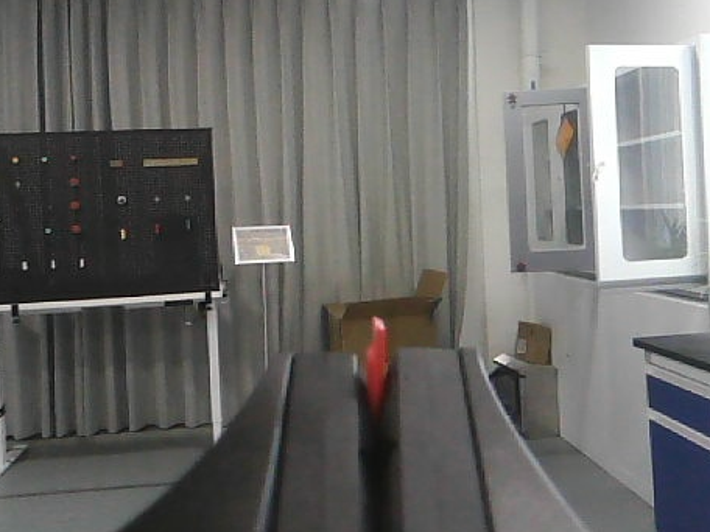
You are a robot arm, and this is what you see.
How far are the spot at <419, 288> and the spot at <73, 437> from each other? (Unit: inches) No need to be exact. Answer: 79in
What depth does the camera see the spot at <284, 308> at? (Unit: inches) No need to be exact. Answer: 170in
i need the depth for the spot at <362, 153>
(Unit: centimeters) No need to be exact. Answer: 433cm
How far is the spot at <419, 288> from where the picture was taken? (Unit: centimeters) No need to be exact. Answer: 428cm
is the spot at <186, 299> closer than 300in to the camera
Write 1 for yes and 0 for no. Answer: 1
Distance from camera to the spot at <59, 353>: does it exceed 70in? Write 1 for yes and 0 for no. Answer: 1
